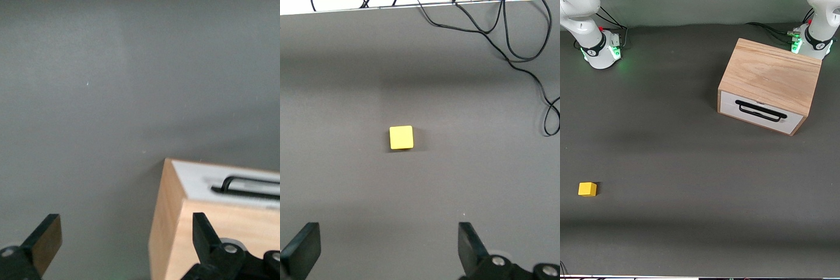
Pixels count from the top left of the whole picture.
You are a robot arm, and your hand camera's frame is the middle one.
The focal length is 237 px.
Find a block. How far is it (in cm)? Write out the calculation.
Pixel: (401, 137)
Edge pixels: (389, 138), (414, 137)
Size in pixels = sqrt((414 - 389)**2 + (138 - 137)**2) = 25 px
Real size ~ 5.4 cm
Depth = focal length * real size / size in pixels = 237 * 5.4 / 25 = 51.2 cm
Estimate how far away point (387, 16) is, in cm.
56.5
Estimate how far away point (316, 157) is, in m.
0.587
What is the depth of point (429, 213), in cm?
57.4
